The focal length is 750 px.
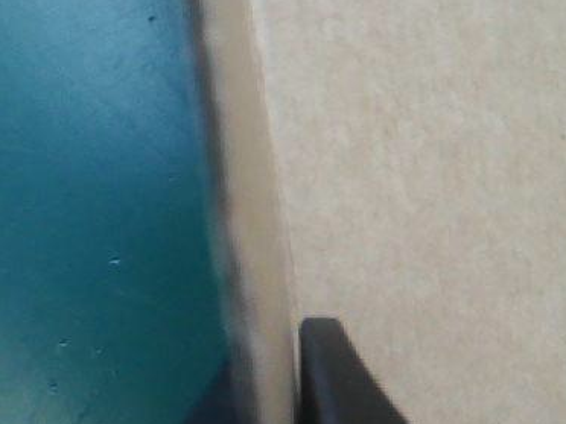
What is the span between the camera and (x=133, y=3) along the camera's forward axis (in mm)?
224

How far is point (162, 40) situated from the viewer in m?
0.226

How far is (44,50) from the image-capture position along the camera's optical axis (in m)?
0.222

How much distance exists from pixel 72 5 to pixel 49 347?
4.06 inches

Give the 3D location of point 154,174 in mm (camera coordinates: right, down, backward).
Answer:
(-39, -12, -229)

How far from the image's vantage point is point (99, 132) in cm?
22.6

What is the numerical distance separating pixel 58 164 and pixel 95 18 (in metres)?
0.045

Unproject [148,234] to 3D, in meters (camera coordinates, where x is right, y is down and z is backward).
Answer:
(-0.041, 0.007, -0.231)

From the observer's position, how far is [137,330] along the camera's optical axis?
9.18 inches

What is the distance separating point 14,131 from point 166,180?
47mm

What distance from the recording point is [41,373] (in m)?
0.232

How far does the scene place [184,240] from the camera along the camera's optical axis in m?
0.232

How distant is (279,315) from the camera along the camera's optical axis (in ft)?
0.755

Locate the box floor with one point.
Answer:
(489, 152)
